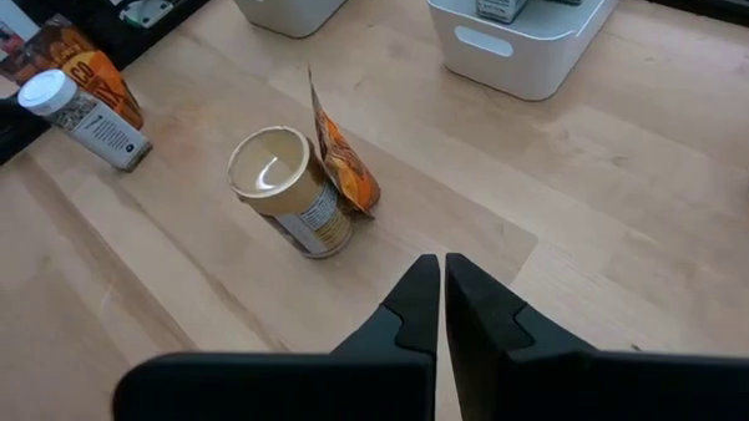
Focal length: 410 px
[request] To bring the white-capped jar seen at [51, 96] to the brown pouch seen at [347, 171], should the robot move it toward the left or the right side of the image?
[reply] right
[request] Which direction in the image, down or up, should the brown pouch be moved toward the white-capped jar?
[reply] up
